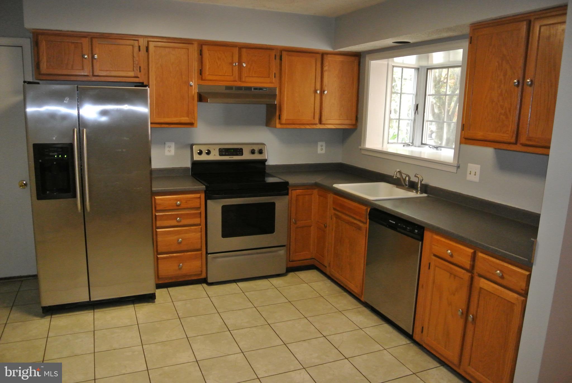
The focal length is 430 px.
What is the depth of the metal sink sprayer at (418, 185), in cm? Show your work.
Opposite edges: (418, 174), (419, 194)
Real size ≈ 16.7 cm
Size in the image = √((419 - 418)² + (194 - 174)²) = 20 px
Depth = focal length × real size / size in the image = 430 × 16.7 / 20 = 359.1 cm
